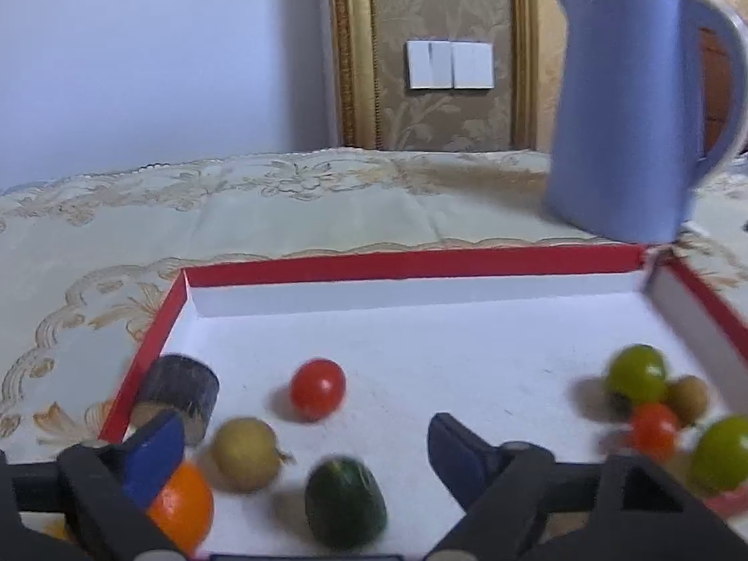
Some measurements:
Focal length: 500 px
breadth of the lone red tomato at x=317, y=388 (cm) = 2.9
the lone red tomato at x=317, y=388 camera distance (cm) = 21.5
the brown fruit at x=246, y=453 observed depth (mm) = 180
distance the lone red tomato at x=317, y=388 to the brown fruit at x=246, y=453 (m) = 0.048
